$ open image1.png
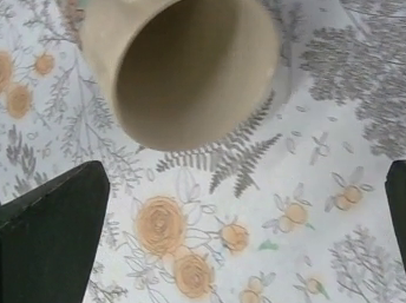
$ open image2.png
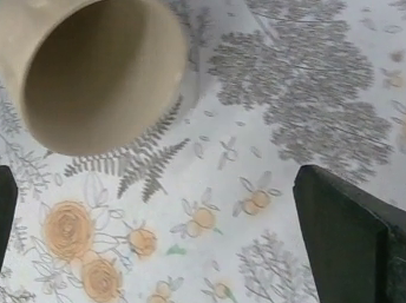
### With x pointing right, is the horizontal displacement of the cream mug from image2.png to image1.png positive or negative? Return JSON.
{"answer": "positive"}

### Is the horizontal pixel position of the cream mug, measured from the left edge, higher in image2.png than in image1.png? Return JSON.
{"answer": "no"}

